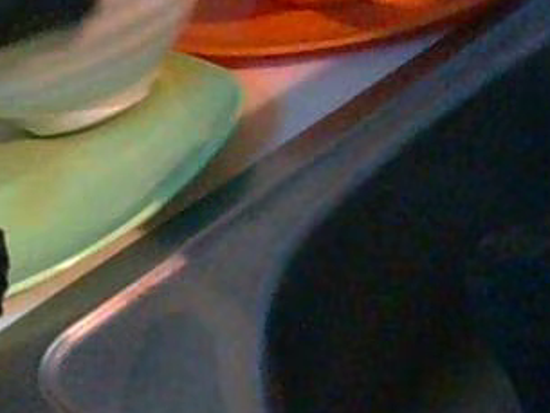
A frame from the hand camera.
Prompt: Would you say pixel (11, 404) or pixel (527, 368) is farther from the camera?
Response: Pixel (11, 404)

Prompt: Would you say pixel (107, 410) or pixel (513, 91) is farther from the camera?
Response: Pixel (513, 91)

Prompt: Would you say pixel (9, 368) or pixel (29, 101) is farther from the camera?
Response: Pixel (29, 101)

